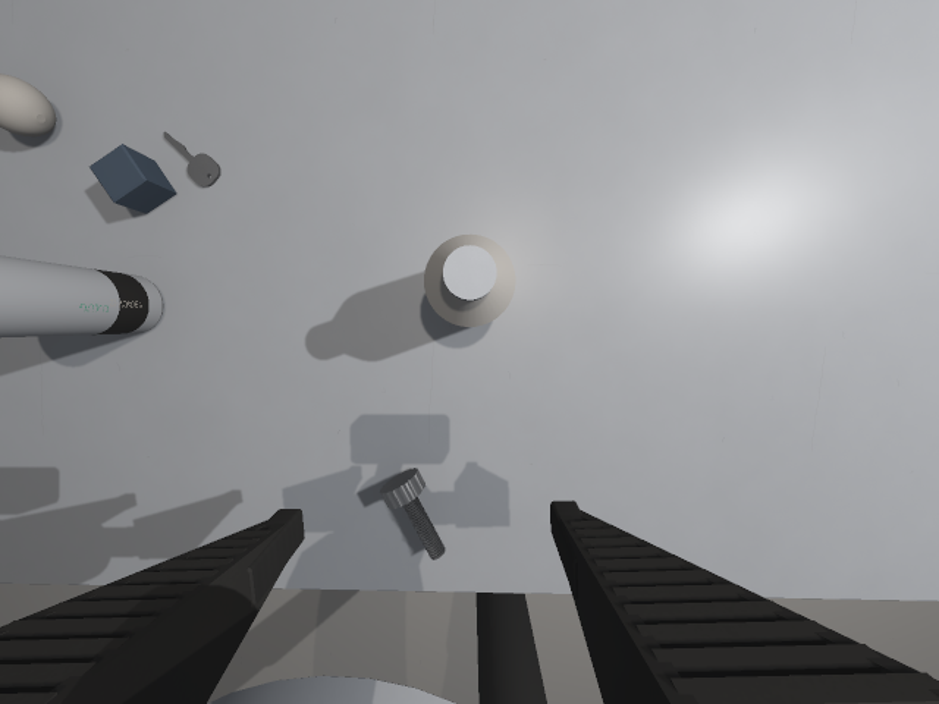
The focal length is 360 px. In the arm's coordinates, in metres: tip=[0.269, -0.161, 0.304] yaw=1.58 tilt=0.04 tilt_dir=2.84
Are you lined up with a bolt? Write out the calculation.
Bolt: pixel (407, 493)
Spot straight below the gripper: (455, 388)
Offset right in the image ≈ -0.043 m
Offset up in the image ≈ -0.084 m
Image right, in the arm's axes = (cos(yaw), sin(yaw)) = (cos(1.58), sin(1.58)) = (-0.009, 1.000)
Image up, in the arm's axes = (-sin(yaw), cos(yaw)) = (-1.000, -0.009)
Move = offset right × image right + offset up × image up = -0.043 × (-0.009, 1.000) + (-0.084) × (-1.000, -0.009) = (0.084, -0.042) m
Target = tip + move = (0.269, -0.161) + (0.084, -0.042) = (0.353, -0.203) m
Distance to move = √(0.084² + (-0.042)²) = 0.094 m
Lined up (within 0.02 m)? 0.094 ≥ 0.02, so no
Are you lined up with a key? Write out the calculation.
Key: pixel (198, 165)
Spot straight below the gripper: (455, 388)
Offset right in the image ≈ -0.219 m
Offset up in the image ≈ 0.210 m
Image right, in the arm's axes = (cos(yaw), sin(yaw)) = (cos(1.58), sin(1.58)) = (-0.009, 1.000)
Image up, in the arm's axes = (-sin(yaw), cos(yaw)) = (-1.000, -0.009)
Move = offset right × image right + offset up × image up = -0.219 × (-0.009, 1.000) + 0.210 × (-1.000, -0.009) = (-0.208, -0.221) m
Target = tip + move = (0.269, -0.161) + (-0.208, -0.221) = (0.061, -0.382) m
Distance to move = √((-0.208)² + (-0.221)²) = 0.303 m
Lined up (within 0.02 m)? 0.303 ≥ 0.02, so no
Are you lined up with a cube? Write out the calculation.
Cube: pixel (132, 179)
Spot straight below the gripper: (455, 388)
Offset right in the image ≈ -0.252 m
Offset up in the image ≈ 0.187 m
Image right, in the arm's axes = (cos(yaw), sin(yaw)) = (cos(1.58), sin(1.58)) = (-0.009, 1.000)
Image up, in the arm's axes = (-sin(yaw), cos(yaw)) = (-1.000, -0.009)
Move = offset right × image right + offset up × image up = -0.252 × (-0.009, 1.000) + 0.187 × (-1.000, -0.009) = (-0.185, -0.254) m
Target = tip + move = (0.269, -0.161) + (-0.185, -0.254) = (0.084, -0.415) m
Distance to move = √((-0.185)² + (-0.254)²) = 0.314 m
Lined up (within 0.02 m)? 0.314 ≥ 0.02, so no
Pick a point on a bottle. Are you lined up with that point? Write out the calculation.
Bottle: pixel (470, 280)
Spot straight below the gripper: (455, 388)
Offset right in the image ≈ 0.018 m
Offset up in the image ≈ 0.085 m
Image right, in the arm's axes = (cos(yaw), sin(yaw)) = (cos(1.58), sin(1.58)) = (-0.009, 1.000)
Image up, in the arm's axes = (-sin(yaw), cos(yaw)) = (-1.000, -0.009)
Move = offset right × image right + offset up × image up = 0.018 × (-0.009, 1.000) + 0.085 × (-1.000, -0.009) = (-0.085, 0.017) m
Target = tip + move = (0.269, -0.161) + (-0.085, 0.017) = (0.184, -0.144) m
Distance to move = √((-0.085)² + 0.017²) = 0.087 m
Lined up (within 0.02 m)? 0.087 ≥ 0.02, so no
